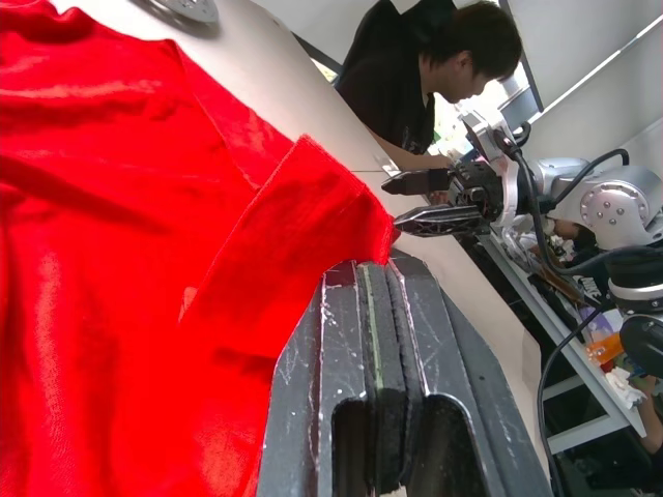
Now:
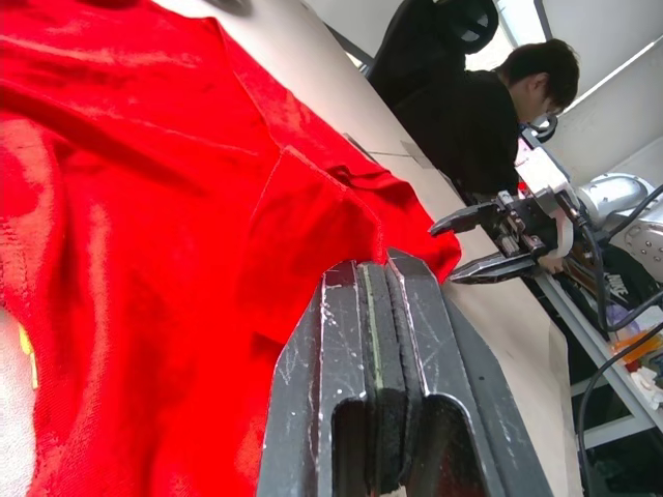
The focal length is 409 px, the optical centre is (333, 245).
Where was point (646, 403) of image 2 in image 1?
[621, 402]
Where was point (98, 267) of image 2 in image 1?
[47, 325]
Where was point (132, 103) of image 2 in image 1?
[86, 139]
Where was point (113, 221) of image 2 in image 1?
[63, 269]
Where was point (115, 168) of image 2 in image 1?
[67, 212]
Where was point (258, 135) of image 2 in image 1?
[222, 162]
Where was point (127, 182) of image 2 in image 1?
[80, 226]
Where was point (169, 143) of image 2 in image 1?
[126, 180]
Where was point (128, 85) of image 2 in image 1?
[83, 121]
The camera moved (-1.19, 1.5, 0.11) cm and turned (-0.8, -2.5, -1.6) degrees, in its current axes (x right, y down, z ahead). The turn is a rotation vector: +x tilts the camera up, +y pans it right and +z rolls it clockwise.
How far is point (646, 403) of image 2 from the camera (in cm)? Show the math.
Match in image 1: (621, 402)
Lens distortion: too large to triangulate
Depth ≈ 102.1 cm
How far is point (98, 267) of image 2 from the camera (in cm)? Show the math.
Match in image 1: (47, 325)
Lens distortion: small
With the camera's turn undone = (47, 325) rotated by (0.8, 2.5, 1.6) degrees = (72, 309)
Parallax in y = 309 − 267 = 42 px
Pixels from centre = 309 − 245 = 64 px
Depth = (focal length × move down − pixels from centre × move ahead) ÷ parallax = (409 × 1.5 − 64 × 0.11) ÷ 42 = (613.5 − 7.04) ÷ 42 = 606.46 ÷ 42 = 14.4 cm
